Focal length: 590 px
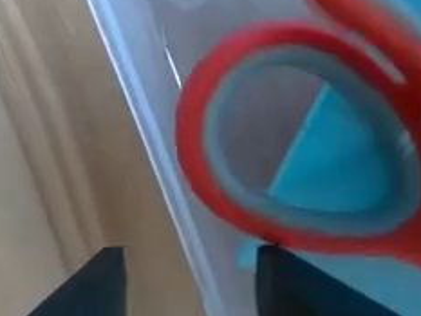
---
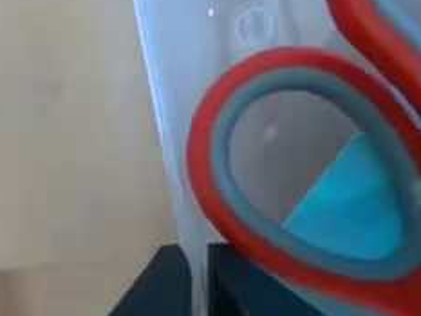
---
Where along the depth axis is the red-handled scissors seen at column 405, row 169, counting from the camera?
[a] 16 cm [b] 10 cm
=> [b]
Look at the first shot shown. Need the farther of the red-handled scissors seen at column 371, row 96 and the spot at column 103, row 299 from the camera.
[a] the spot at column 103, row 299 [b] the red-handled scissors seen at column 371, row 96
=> [b]
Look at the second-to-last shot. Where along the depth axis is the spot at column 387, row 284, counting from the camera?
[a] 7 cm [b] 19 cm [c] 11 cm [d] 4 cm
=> [c]
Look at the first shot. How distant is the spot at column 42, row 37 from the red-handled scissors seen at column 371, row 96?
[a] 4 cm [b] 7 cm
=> [b]
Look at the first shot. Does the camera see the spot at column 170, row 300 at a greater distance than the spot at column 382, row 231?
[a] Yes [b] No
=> [a]
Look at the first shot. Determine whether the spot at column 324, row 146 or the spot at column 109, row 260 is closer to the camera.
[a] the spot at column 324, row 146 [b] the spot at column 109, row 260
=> [b]
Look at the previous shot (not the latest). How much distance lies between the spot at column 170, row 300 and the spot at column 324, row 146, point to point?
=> 5 cm
